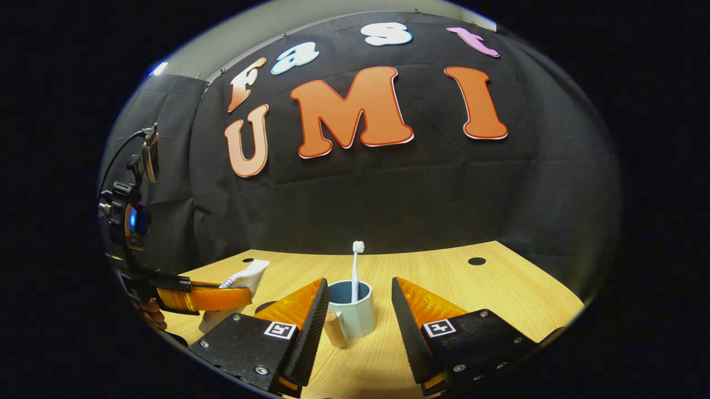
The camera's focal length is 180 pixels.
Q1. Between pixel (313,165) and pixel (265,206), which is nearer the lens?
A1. pixel (313,165)

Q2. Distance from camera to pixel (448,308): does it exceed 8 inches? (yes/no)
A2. No.

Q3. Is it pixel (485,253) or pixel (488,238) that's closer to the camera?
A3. pixel (485,253)

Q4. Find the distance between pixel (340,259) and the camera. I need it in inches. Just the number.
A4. 23.4

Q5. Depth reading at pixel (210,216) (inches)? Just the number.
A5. 27.7

